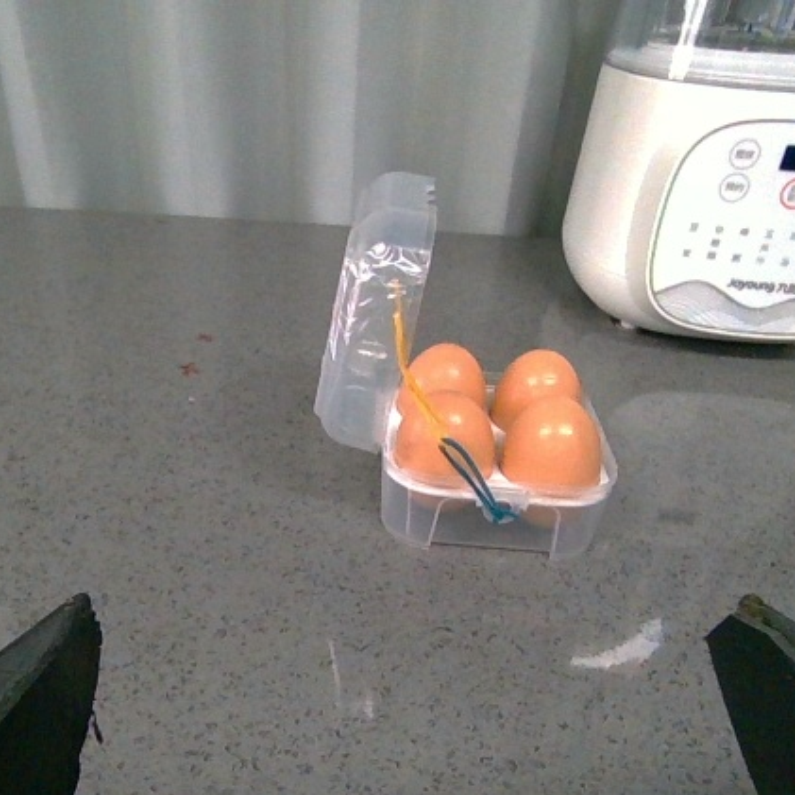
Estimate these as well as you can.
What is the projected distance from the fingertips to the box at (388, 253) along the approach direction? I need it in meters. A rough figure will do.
around 0.19m
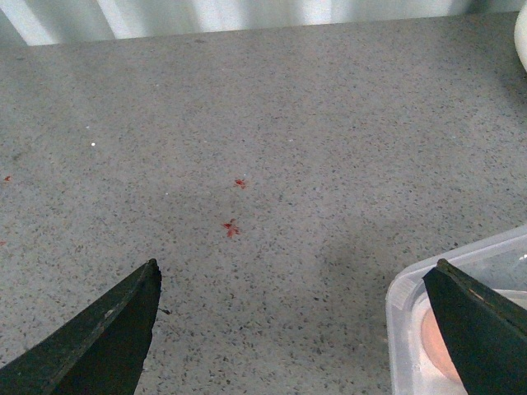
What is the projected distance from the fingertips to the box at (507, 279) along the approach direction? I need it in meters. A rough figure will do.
around 0.09m
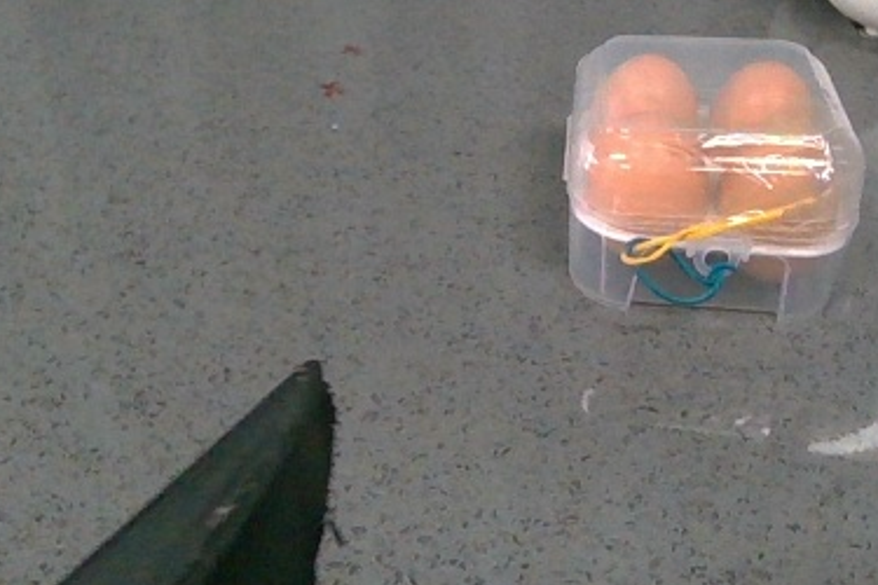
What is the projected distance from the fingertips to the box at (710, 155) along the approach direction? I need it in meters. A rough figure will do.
around 0.20m
